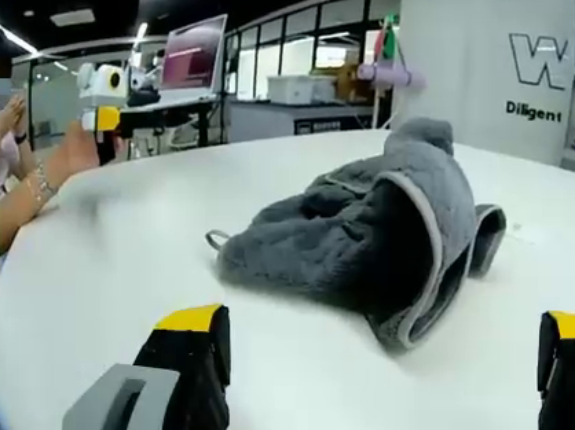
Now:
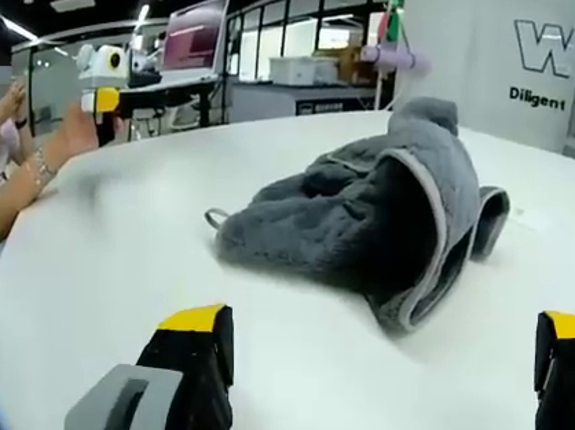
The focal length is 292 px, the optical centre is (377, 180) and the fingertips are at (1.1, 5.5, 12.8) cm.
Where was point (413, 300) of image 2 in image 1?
[411, 318]
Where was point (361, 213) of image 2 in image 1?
[359, 234]
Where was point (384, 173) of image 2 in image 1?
[381, 195]
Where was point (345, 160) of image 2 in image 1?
[343, 181]
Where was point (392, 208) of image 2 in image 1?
[389, 229]
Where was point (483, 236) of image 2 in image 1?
[480, 253]
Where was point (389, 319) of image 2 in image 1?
[389, 337]
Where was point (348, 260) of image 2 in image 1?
[347, 280]
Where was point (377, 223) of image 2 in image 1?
[375, 244]
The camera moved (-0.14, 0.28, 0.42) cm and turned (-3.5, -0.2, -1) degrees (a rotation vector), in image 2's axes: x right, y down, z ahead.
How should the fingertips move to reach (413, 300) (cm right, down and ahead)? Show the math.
Same point in image 1: (411, 318)
Lens distortion: too large to triangulate
Depth ≈ 15.4 cm
Right of the camera ≈ 2.0 cm
Down from the camera ≈ 6.7 cm
Offset = (right, down, depth) − fingertips = (2.0, 6.7, 15.4) − (1.1, 5.5, 12.8) = (0.9, 1.2, 2.6) cm
Between the fingers? no
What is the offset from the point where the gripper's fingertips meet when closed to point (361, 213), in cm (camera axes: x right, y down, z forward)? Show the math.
Same point in image 1: (359, 234)
Lens distortion: small
With the camera's turn undone = (359, 234) rotated by (3.5, 0.2, 1) degrees = (359, 215)
Disparity in x = 359 − 361 = -2 px, too small to triangulate
Depth ≈ 21.3 cm
Right of the camera = (x − centre x) × depth / focal length = (361 − 377) × 21.3 / 292 = -1.2 cm
Down from the camera = (y − centre y) × depth / focal length = (213 − 180) × 21.3 / 292 = 2.4 cm
Offset = (right, down, depth) − fingertips = (-1.2, 2.4, 21.3) − (1.1, 5.5, 12.8) = (-2.3, -3.1, 8.5) cm
Between the fingers? no
